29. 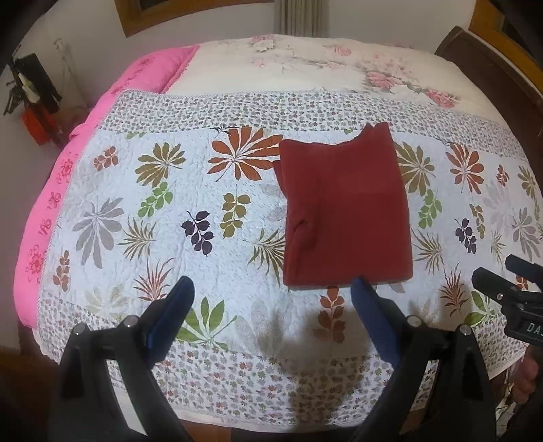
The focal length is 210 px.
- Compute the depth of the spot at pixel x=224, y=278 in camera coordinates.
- approx. 13.3 in
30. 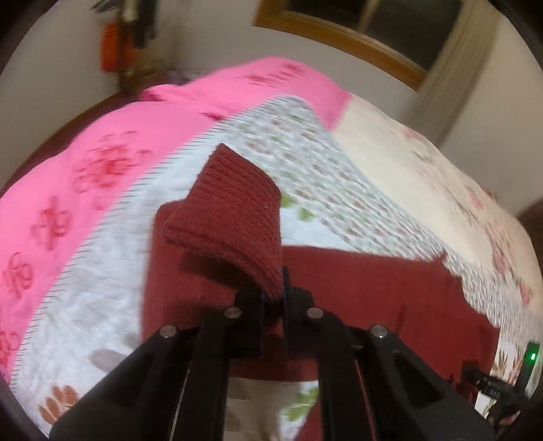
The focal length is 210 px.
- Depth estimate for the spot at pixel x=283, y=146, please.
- approx. 12.2 in
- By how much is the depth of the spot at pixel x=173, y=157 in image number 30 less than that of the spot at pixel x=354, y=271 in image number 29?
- 3.6 in
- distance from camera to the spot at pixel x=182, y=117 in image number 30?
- approx. 10.0 in
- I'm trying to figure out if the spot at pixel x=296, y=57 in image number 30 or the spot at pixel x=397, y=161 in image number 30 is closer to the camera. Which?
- the spot at pixel x=397, y=161 in image number 30
